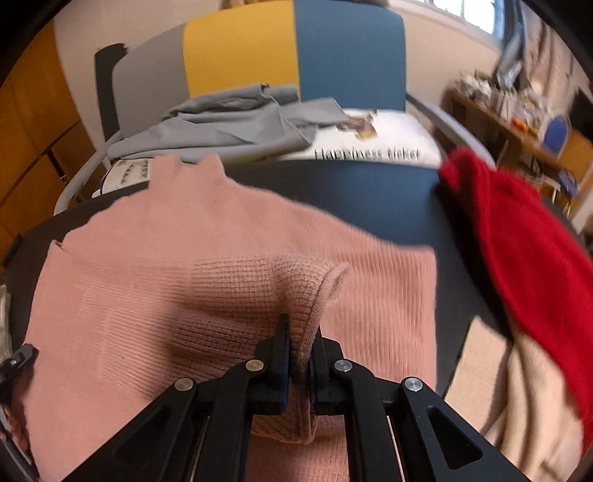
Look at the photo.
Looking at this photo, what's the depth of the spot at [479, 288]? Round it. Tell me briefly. Around 17 centimetres.
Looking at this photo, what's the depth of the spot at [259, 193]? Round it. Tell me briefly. Around 23 centimetres.
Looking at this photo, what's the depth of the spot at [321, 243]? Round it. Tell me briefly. Around 19 centimetres.
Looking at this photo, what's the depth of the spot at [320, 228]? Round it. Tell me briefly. Around 20 centimetres.
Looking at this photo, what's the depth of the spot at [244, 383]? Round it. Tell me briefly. Around 7 centimetres.
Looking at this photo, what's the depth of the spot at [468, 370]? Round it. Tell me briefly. Around 13 centimetres.
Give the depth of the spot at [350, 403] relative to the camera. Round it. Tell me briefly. Approximately 6 centimetres.
